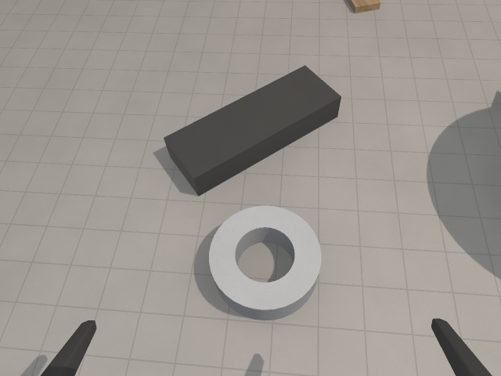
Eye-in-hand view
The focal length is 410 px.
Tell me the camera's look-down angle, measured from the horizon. about 57 degrees
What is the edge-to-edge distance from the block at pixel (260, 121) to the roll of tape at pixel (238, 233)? about 34 millimetres
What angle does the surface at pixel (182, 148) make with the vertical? about 90 degrees
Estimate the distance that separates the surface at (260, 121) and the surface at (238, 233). about 82 millimetres
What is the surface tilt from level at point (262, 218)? about 0 degrees
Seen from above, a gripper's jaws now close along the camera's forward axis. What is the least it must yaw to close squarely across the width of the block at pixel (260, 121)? about 34 degrees
